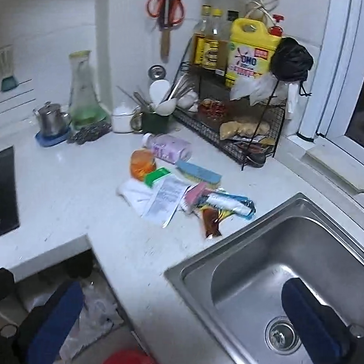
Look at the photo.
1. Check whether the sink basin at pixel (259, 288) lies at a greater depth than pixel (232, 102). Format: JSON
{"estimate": false}
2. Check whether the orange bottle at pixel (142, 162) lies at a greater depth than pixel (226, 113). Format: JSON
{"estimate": false}
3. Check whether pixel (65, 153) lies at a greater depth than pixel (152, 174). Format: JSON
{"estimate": true}
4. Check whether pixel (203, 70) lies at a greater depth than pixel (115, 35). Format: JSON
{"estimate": true}
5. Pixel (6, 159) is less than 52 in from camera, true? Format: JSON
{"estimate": true}
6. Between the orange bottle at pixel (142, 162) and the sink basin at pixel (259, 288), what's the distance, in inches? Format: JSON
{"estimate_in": 16}
